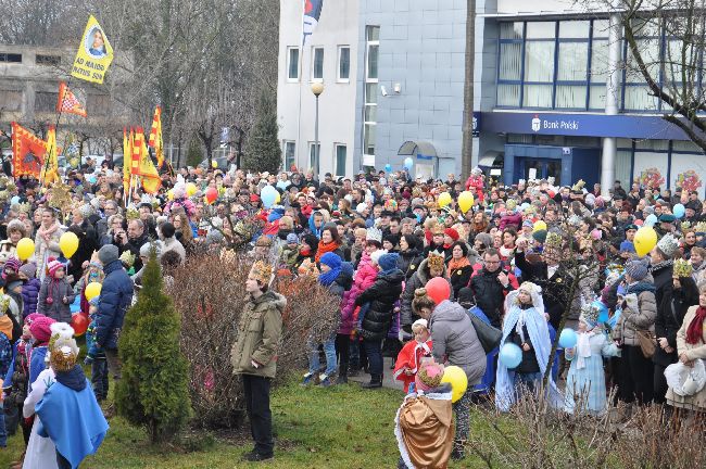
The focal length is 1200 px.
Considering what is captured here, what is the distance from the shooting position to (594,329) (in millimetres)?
12836

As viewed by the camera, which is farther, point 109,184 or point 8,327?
point 109,184

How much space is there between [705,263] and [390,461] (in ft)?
17.3

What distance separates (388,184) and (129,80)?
25289 mm

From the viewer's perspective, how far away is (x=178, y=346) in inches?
417

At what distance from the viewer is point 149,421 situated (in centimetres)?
1067

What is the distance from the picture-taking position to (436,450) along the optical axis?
9492 mm

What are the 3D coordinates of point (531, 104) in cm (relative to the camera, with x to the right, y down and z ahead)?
(598, -434, 4006)

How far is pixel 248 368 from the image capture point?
10.4 meters

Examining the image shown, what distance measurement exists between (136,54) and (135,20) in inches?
68.0

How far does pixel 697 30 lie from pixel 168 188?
50.5 feet

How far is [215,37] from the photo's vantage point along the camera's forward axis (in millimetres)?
55031

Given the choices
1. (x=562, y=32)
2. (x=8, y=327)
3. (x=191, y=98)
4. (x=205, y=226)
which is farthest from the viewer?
(x=191, y=98)

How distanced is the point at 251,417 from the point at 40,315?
3059 millimetres

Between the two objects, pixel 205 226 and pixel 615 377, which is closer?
pixel 615 377

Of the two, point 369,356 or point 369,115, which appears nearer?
point 369,356

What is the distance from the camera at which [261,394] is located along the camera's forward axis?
10.6 meters

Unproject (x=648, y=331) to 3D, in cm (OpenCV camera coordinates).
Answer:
(306, 101, 1239)

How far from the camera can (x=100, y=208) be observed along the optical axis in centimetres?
2152

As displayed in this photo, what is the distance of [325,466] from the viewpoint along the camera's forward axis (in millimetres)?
10734

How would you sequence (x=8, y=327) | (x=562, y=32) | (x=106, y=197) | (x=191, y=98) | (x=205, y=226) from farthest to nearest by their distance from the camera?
(x=191, y=98)
(x=562, y=32)
(x=106, y=197)
(x=205, y=226)
(x=8, y=327)

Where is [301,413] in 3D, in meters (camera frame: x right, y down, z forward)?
(-0.55, 1.92, 12.87)

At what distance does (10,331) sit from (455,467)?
4446mm
